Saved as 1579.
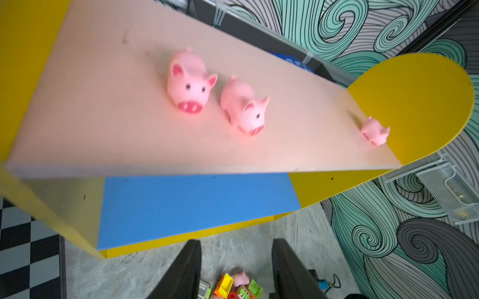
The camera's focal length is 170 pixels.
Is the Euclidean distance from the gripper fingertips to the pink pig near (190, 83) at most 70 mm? no
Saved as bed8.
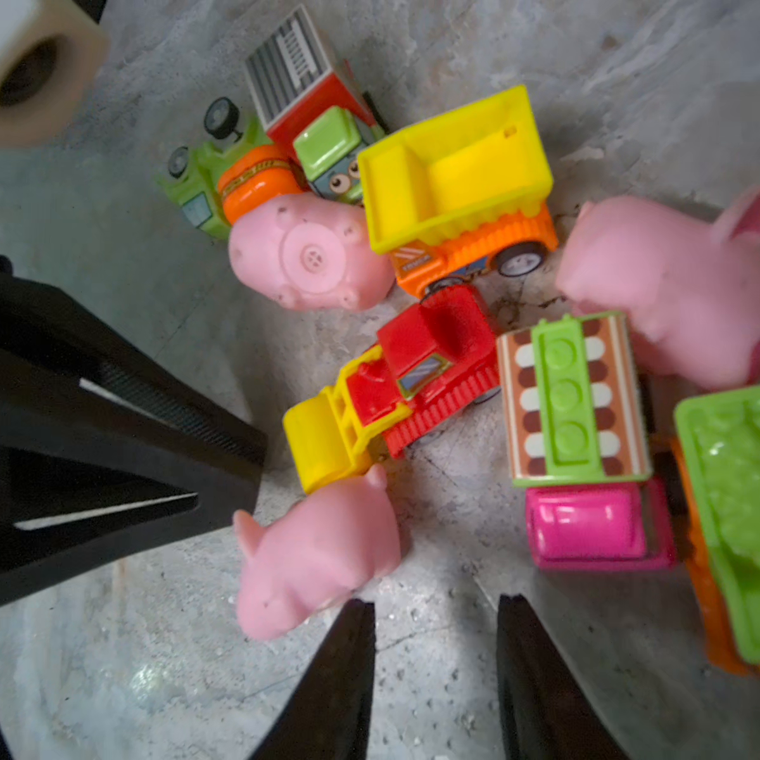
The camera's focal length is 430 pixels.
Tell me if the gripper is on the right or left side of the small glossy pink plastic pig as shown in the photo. right
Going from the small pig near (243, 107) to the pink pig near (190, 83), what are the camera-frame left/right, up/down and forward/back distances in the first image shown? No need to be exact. 37 mm left; 10 mm up; 19 mm back
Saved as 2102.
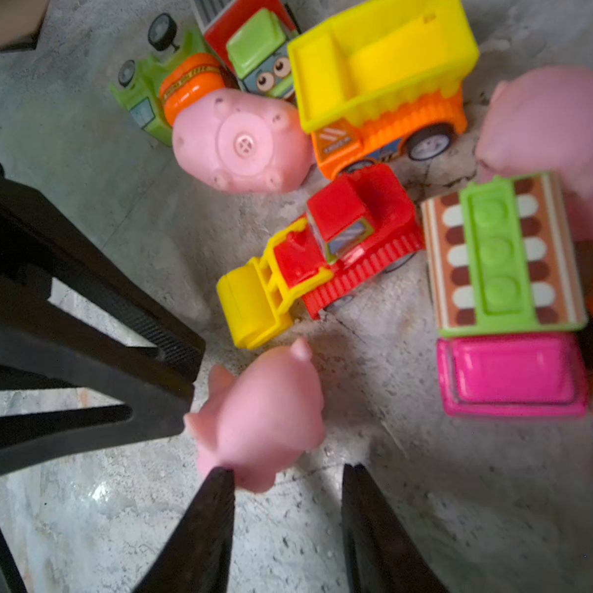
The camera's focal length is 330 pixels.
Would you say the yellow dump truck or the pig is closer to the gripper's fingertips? the pig
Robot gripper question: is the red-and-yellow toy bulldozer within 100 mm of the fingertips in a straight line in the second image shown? yes
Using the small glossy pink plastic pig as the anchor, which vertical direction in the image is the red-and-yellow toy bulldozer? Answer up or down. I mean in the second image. up
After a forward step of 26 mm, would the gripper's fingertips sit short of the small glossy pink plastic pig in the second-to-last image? no
